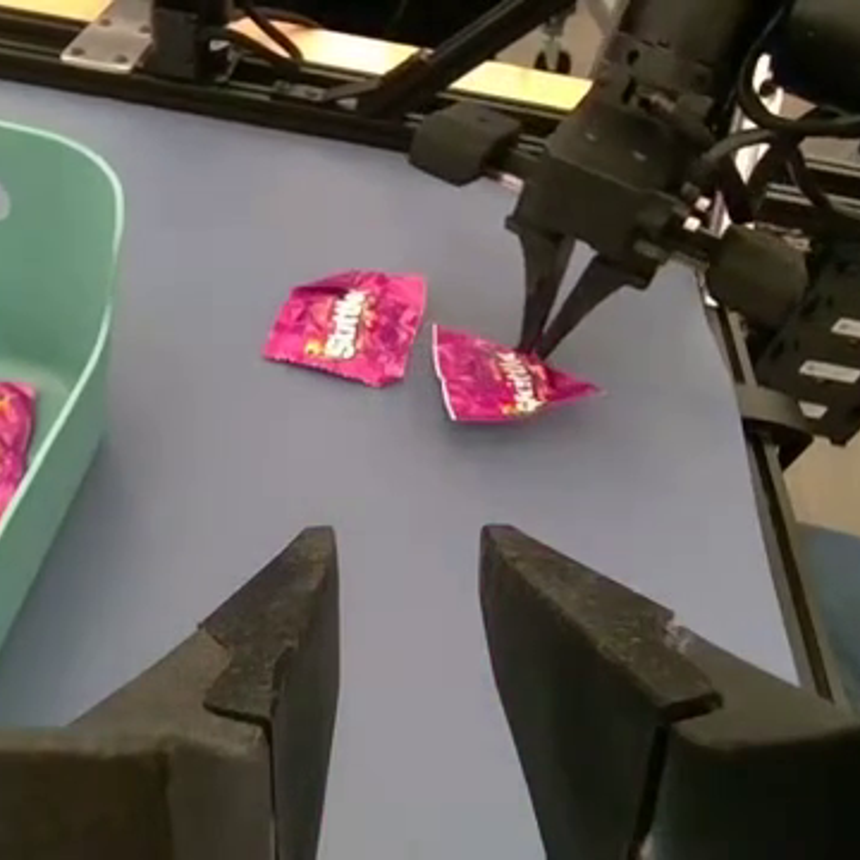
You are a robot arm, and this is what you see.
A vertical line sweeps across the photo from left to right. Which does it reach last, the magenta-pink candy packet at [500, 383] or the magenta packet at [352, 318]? the magenta-pink candy packet
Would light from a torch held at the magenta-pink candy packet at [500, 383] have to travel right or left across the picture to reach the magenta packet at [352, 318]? left
